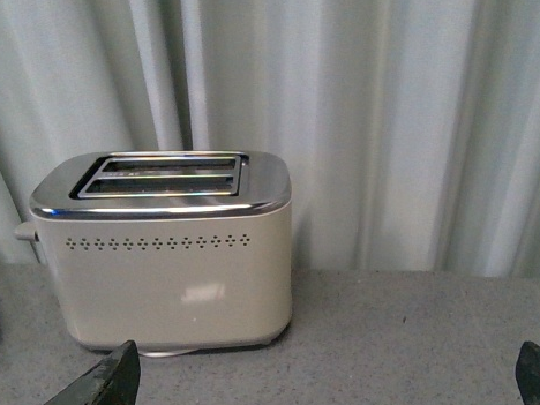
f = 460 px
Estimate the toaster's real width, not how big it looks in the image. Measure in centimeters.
23.5 cm
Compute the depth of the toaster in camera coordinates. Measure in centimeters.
42.0 cm
